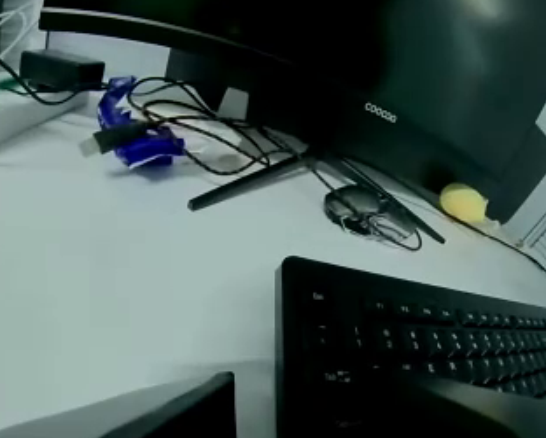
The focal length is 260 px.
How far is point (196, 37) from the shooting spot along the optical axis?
0.183m

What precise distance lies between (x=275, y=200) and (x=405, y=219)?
14.4 centimetres

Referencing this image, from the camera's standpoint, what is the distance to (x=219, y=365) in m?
0.121

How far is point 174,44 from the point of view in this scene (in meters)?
0.182

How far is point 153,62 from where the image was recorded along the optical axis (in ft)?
1.230

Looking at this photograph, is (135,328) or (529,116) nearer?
(135,328)

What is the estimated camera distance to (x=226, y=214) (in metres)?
0.217

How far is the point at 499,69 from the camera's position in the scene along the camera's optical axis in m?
0.240

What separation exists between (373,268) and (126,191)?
8.58 inches

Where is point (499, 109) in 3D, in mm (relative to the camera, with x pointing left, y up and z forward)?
(-307, 162, 276)

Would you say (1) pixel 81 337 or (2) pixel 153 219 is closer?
(1) pixel 81 337

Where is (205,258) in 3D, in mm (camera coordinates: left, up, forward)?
(45, -26, 174)

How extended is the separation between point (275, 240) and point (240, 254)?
0.036m

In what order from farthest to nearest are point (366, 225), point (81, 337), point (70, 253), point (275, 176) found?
point (275, 176) → point (366, 225) → point (70, 253) → point (81, 337)

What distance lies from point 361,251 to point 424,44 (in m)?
0.221

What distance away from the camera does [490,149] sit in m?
0.315

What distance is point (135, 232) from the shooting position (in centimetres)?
17.0

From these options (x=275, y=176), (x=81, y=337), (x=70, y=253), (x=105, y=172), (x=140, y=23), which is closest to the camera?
(x=81, y=337)

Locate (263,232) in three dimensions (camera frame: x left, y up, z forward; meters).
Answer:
(0.008, -0.011, 0.215)

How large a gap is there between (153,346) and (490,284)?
1.342 ft

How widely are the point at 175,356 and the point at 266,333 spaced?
5.2cm

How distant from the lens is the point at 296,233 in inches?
8.94

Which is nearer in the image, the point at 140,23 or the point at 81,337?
the point at 81,337
